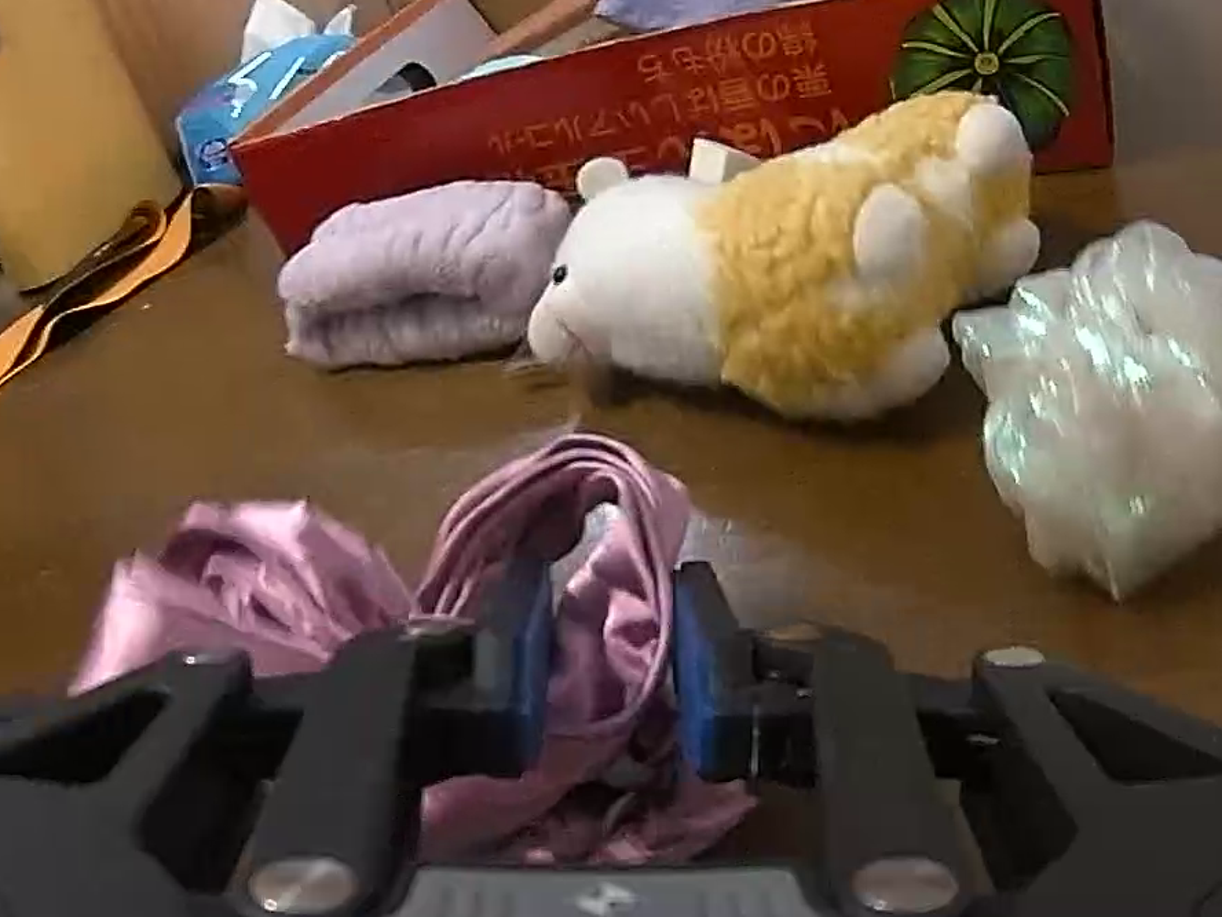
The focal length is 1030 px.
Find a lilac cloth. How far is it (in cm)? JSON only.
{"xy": [442, 273], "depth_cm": 31.3}
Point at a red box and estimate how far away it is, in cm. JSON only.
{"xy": [779, 80], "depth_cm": 31.4}
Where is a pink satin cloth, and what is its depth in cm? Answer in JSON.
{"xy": [610, 720], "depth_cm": 12.3}
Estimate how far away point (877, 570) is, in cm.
20.0
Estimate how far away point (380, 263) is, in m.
0.32
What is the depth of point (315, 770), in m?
0.07
